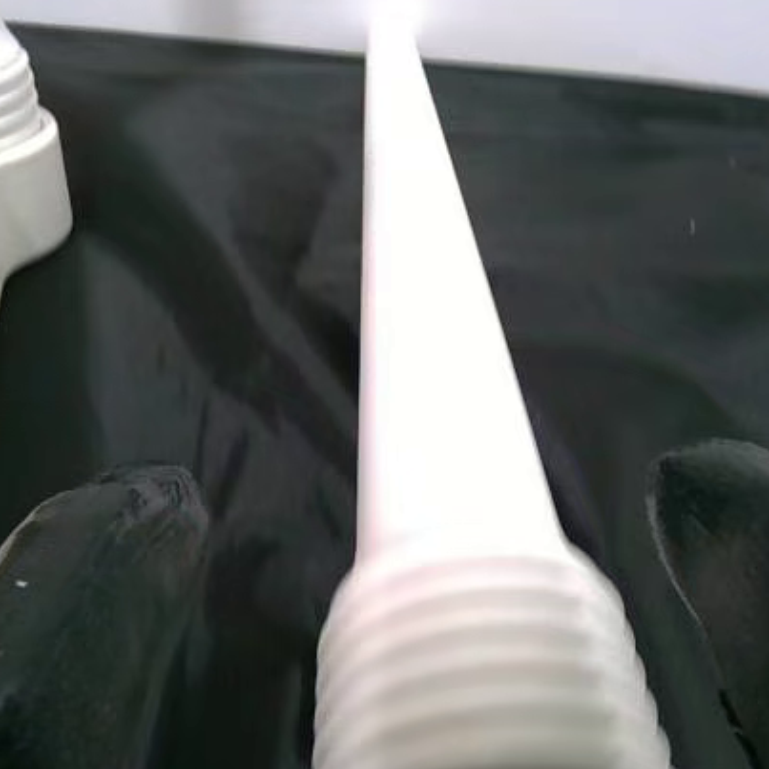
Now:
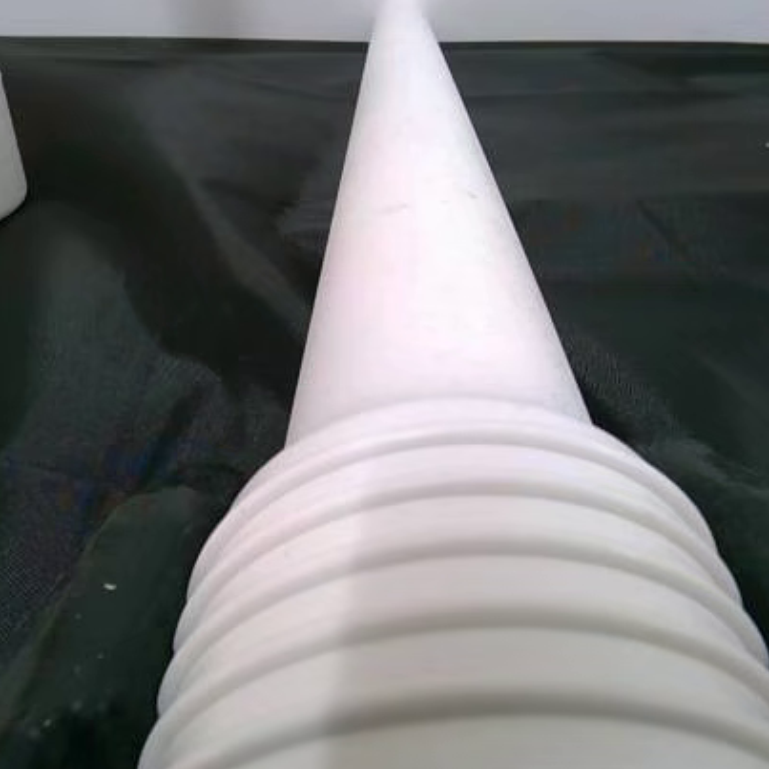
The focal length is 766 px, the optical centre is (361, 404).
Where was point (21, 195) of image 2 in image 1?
[69, 226]
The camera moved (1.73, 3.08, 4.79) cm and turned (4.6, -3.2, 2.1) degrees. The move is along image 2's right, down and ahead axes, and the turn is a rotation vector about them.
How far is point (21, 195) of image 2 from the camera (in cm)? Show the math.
Match in image 1: (69, 226)
Lens distortion: small
With the camera's turn undone = (69, 226) rotated by (-4.6, 3.2, -2.1) degrees = (116, 302)
Parallax in y = 302 - 195 = 107 px
Pixels from centre = 302 - 404 = -102 px
Depth = (focal length * move down - pixels from centre * move ahead) / parallax = (766 * 3.08 - (-102) * 4.79) / 107 = (2359.28 - (-488.58)) / 107 = 2847.86 / 107 = 26.6 cm
